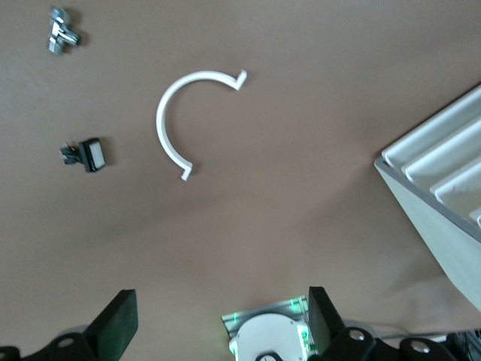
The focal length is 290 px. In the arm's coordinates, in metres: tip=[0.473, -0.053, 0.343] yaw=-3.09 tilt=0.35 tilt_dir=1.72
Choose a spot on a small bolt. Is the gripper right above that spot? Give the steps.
Small bolt: pixel (419, 346)
Spot straight below the gripper: (227, 132)
Error right in the image ≈ 0.066 m
Error up in the image ≈ 0.038 m, after correcting for the viewing angle (in raw pixels, the point is below the landing spot)
Image right, in the arm's axes = (cos(yaw), sin(yaw)) = (cos(-3.09), sin(-3.09)) = (-0.999, -0.052)
Image up, in the arm's axes = (-sin(yaw), cos(yaw)) = (0.052, -0.999)
Move = error right · image right + error up · image up = 0.066 · (-0.999, -0.052) + 0.038 · (0.052, -0.999) = (-0.064, -0.041) m
New position = tip + move = (0.473, -0.053) + (-0.064, -0.041) = (0.409, -0.094) m
Length of the move = √((-0.064)² + (-0.041)²) = 0.076 m
Lined up (within 0.02 m)? 0.076 ≥ 0.02, so no
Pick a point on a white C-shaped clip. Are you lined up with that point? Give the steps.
White C-shaped clip: pixel (222, 78)
Spot straight below the gripper: (227, 132)
Error right in the image ≈ -0.004 m
Error up in the image ≈ 0.085 m
Image right, in the arm's axes = (cos(yaw), sin(yaw)) = (cos(-3.09), sin(-3.09)) = (-0.999, -0.052)
Image up, in the arm's axes = (-sin(yaw), cos(yaw)) = (0.052, -0.999)
Move = error right · image right + error up · image up = -0.004 · (-0.999, -0.052) + 0.085 · (0.052, -0.999) = (0.008, -0.085) m
New position = tip + move = (0.473, -0.053) + (0.008, -0.085) = (0.481, -0.138) m
Length of the move = √(0.008² + (-0.085)²) = 0.085 m
Lined up (within 0.02 m)? 0.085 ≥ 0.02, so no
